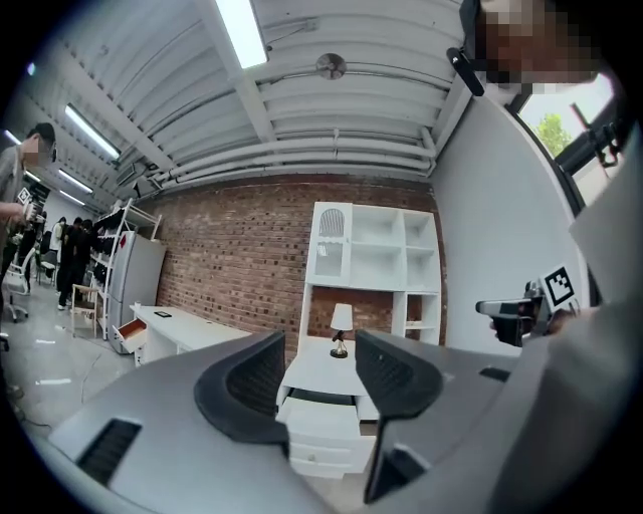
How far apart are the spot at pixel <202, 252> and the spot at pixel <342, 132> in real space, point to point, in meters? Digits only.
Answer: 2.17
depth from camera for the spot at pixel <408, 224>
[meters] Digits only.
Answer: 1.25
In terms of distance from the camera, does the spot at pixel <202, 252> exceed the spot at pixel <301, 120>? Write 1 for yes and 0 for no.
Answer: 1
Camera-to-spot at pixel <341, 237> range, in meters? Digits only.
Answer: 1.10
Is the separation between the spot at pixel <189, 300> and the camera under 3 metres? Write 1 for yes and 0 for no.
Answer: 1
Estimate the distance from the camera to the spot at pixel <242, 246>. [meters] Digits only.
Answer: 1.53
